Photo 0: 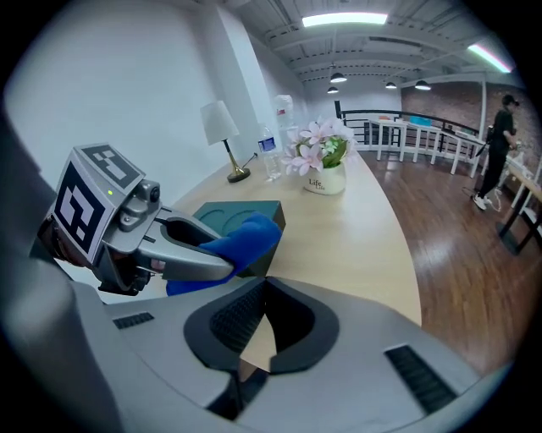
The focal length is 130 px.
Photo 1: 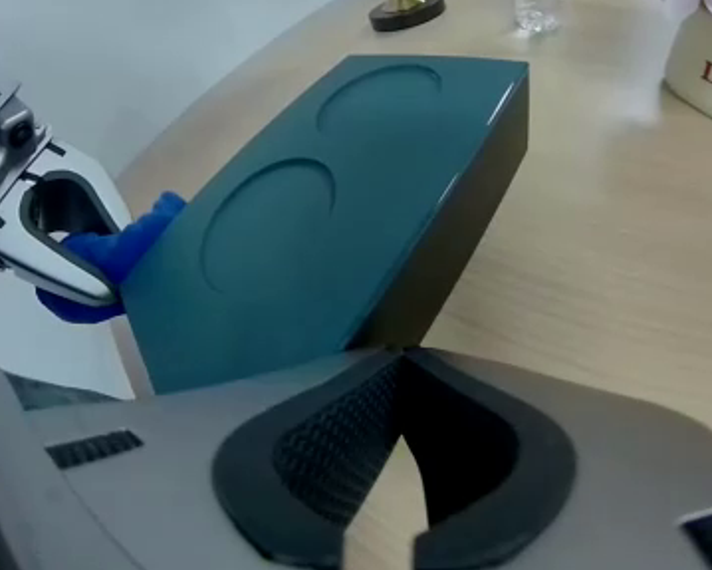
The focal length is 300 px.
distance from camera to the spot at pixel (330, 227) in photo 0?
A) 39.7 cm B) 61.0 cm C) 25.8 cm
C) 25.8 cm
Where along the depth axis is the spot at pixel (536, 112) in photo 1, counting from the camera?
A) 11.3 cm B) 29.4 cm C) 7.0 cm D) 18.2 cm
D) 18.2 cm
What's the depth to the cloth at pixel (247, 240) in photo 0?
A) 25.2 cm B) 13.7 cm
B) 13.7 cm
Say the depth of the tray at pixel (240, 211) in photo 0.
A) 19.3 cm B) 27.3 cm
B) 27.3 cm
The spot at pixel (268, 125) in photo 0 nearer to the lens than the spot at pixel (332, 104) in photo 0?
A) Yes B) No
A) Yes
